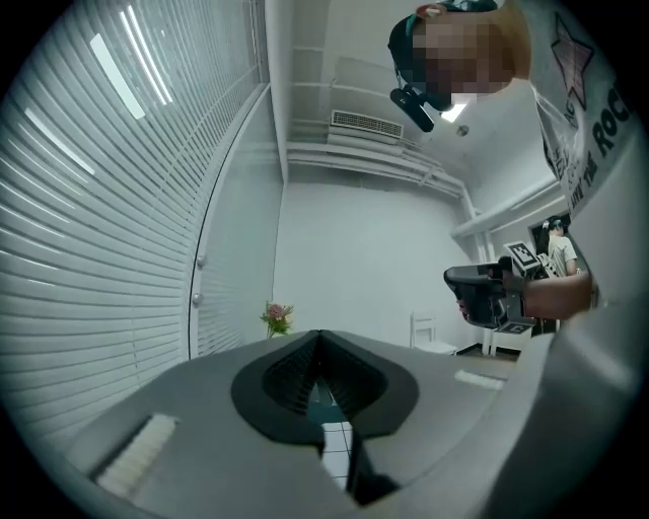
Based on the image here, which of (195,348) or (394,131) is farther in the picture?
(394,131)

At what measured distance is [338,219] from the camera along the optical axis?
1.914 meters

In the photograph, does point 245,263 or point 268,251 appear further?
point 268,251

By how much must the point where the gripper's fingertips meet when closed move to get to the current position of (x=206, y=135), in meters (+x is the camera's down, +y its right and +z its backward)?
(-0.425, -0.360, -0.212)

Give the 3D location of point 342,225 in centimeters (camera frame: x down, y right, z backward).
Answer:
(-40.7, 24.7, -190.1)

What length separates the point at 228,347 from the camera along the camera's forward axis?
55.6 cm

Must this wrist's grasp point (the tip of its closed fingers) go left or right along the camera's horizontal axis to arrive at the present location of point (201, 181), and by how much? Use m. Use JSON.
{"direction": "left", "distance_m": 0.367}

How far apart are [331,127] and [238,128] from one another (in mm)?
1380

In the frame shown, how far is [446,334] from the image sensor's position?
5.833 feet

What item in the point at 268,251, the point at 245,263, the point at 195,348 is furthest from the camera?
the point at 268,251

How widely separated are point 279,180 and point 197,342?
152.7 cm

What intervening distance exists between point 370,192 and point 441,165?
1394mm

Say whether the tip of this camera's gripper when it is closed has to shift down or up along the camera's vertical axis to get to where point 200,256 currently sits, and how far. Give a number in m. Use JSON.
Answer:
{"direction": "up", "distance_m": 0.055}

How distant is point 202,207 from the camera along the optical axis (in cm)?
37.6

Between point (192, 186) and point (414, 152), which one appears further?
point (414, 152)

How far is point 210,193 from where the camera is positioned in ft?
1.310

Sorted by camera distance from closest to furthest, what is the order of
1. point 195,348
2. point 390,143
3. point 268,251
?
point 195,348 → point 268,251 → point 390,143

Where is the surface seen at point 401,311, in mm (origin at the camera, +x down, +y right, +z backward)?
(692, 999, -1771)

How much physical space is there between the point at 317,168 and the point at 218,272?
2105 mm

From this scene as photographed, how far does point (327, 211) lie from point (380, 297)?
1.275 meters

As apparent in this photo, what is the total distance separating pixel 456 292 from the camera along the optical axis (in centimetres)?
24.3

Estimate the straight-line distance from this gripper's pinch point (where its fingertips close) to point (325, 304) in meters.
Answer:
1.615

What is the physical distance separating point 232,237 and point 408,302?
6.689ft

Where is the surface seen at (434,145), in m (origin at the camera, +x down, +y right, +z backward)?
(-1.798, 1.787, -1.796)

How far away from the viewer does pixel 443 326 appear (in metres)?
1.795

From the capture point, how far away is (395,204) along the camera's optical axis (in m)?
2.111

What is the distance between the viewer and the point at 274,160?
3.838ft
